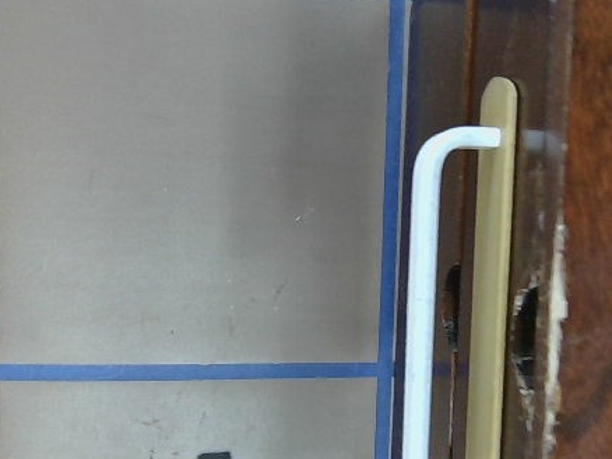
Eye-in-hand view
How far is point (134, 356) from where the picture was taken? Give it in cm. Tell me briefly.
Point (134, 356) is at a depth of 40.9 centimeters.
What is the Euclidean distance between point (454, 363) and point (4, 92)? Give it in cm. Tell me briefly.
A straight line from point (454, 363) to point (4, 92) would be 29.4 centimeters long.
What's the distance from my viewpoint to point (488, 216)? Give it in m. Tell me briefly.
From the viewpoint of this photo, point (488, 216) is 0.246 meters away.
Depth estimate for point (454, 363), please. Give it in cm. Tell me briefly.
The depth of point (454, 363) is 28.8 centimeters.
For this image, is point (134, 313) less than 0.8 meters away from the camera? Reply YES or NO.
YES.
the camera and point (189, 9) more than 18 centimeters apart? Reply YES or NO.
YES.
